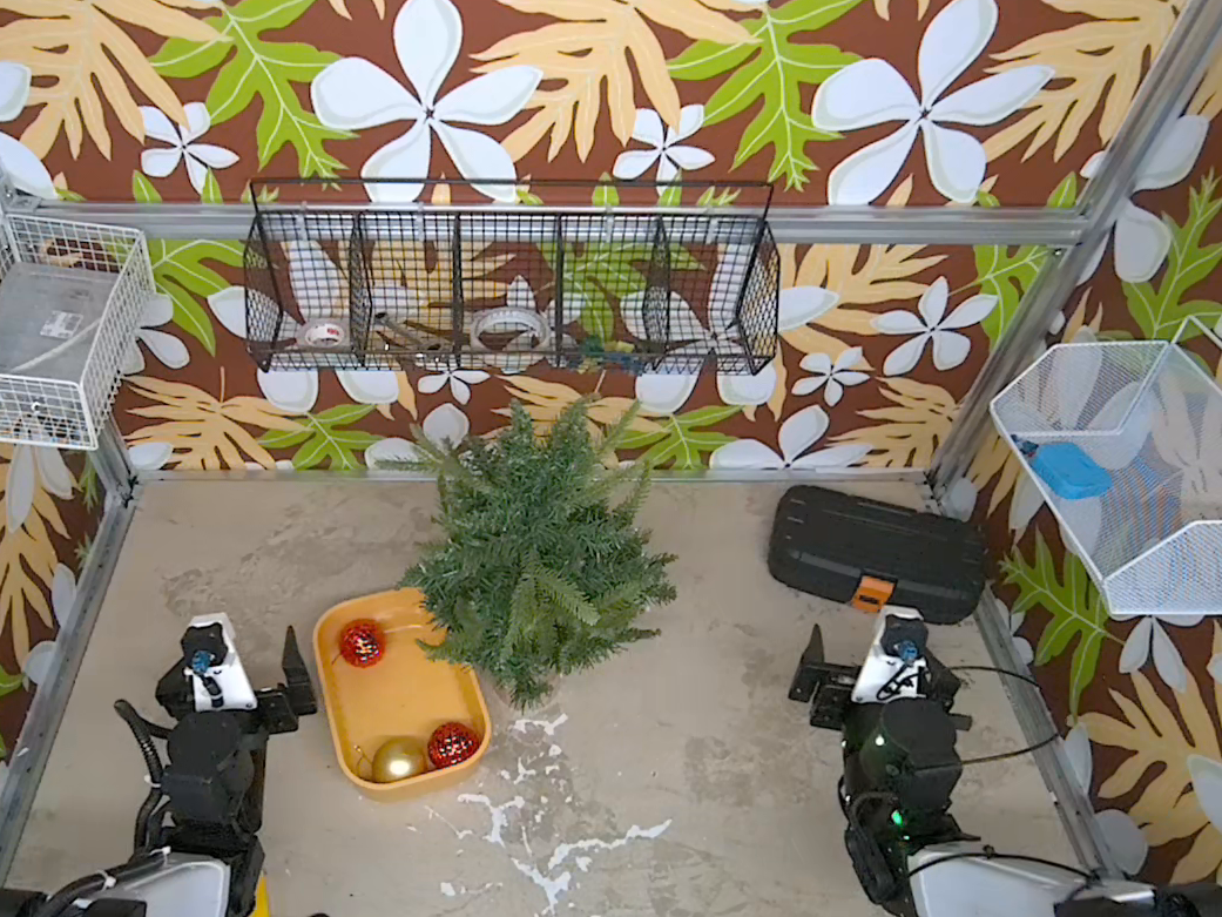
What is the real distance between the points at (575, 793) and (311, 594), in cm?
42.1
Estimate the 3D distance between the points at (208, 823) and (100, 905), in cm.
20.1
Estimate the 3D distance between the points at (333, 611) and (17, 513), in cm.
39.2
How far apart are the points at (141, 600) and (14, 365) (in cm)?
35.4
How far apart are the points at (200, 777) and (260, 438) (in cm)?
67.9
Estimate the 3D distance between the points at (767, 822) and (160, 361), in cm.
92.6
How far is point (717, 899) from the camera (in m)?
0.864
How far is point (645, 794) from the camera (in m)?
0.932
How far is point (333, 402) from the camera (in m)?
1.166
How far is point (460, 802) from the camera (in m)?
0.927
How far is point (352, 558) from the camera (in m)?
1.145
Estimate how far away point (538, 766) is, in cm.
95.4
